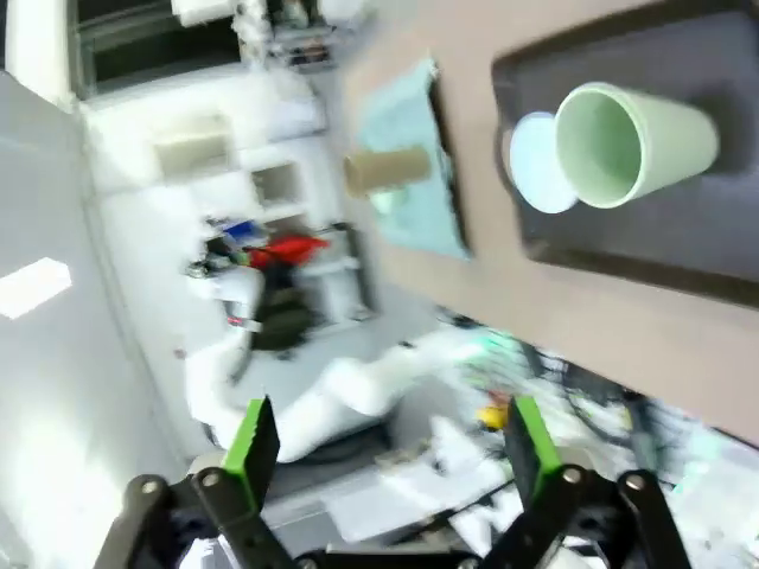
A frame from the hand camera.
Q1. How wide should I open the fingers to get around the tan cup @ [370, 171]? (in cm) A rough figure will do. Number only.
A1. 7

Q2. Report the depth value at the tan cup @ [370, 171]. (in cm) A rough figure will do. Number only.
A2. 74

